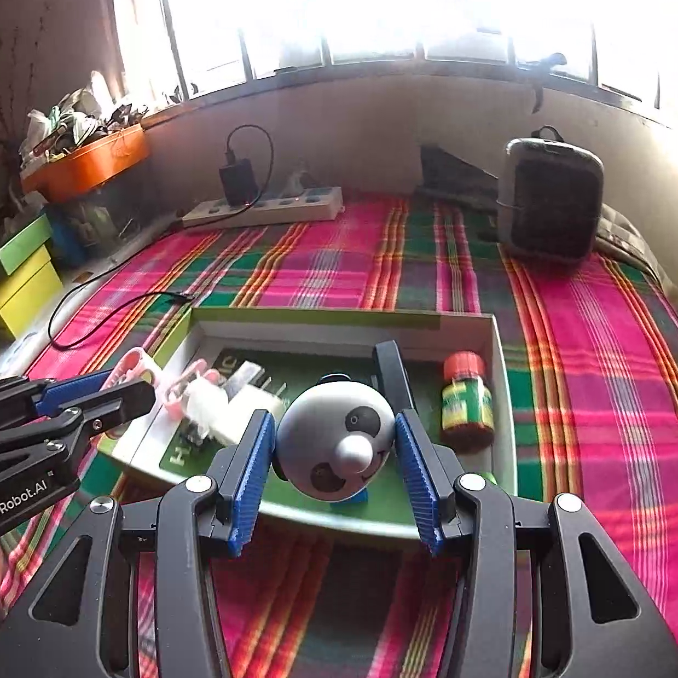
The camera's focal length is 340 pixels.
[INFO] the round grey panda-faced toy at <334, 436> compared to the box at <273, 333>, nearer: the round grey panda-faced toy
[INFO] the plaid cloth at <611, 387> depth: 7 inches
